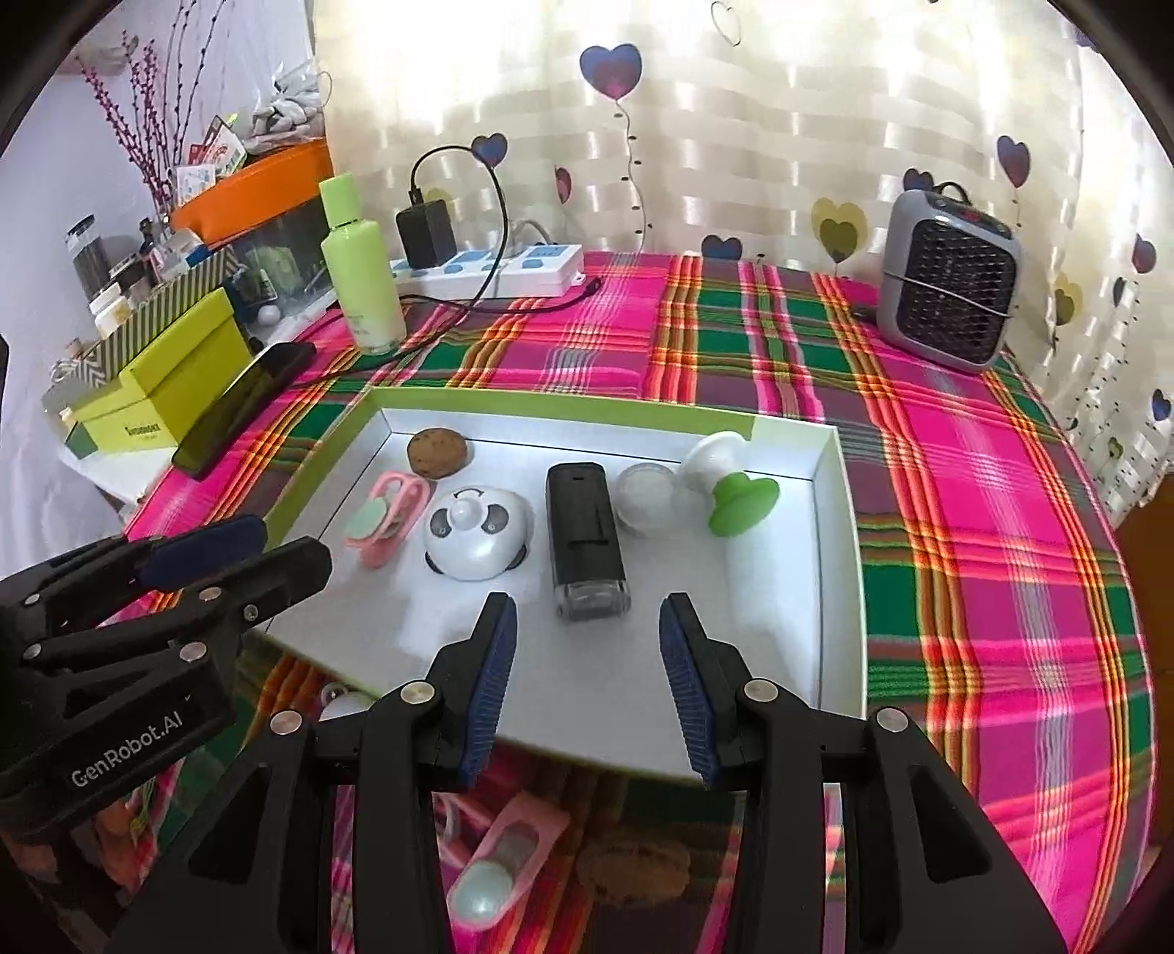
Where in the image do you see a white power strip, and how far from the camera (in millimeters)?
x=505, y=274, 357 millimetres

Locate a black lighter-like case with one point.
x=585, y=547

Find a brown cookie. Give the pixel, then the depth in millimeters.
x=437, y=452, 207 millimetres

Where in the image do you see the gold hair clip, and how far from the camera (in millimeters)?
No gold hair clip in view, so I can't say.

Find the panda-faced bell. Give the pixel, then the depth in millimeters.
x=476, y=541, 176 millimetres

